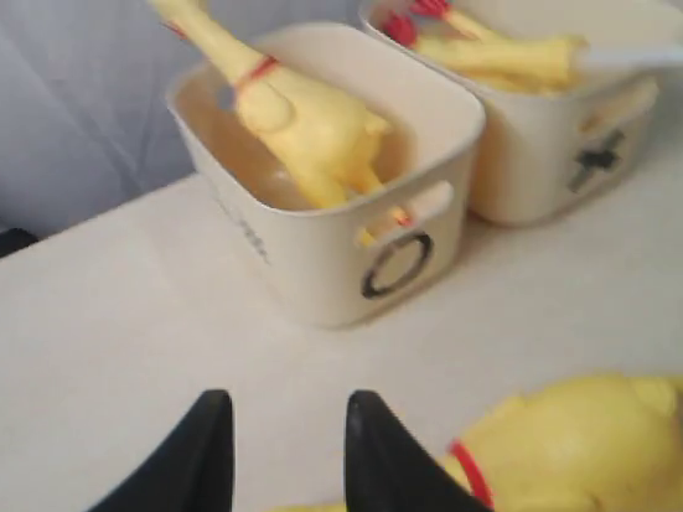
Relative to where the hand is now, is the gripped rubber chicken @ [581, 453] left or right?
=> right
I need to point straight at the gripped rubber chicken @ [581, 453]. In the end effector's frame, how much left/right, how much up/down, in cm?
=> right by 14.9 / down by 12.6
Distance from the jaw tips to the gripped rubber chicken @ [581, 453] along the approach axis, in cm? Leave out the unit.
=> 16.1
